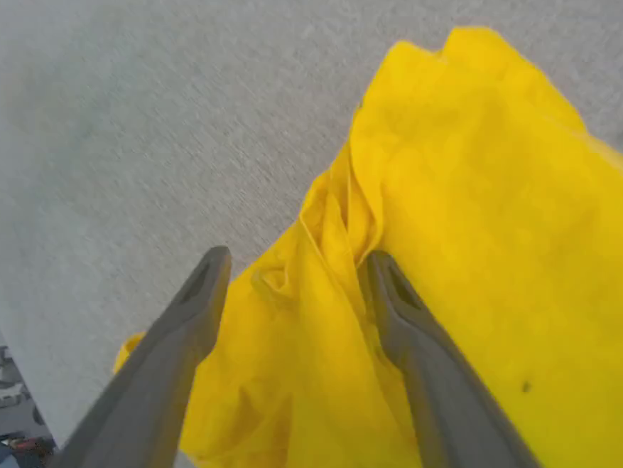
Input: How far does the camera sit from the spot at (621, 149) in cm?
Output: 11.6 centimetres.
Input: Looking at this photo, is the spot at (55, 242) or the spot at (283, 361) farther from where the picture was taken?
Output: the spot at (55, 242)
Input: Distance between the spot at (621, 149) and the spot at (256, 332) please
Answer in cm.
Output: I'd say 13.4 centimetres.
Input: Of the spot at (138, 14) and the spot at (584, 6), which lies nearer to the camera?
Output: The spot at (584, 6), I think.
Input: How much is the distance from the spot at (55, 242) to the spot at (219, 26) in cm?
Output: Looks like 12.7 centimetres.
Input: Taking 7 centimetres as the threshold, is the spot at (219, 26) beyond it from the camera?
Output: yep
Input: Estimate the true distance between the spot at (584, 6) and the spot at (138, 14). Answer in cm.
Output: It's about 19.7 centimetres.
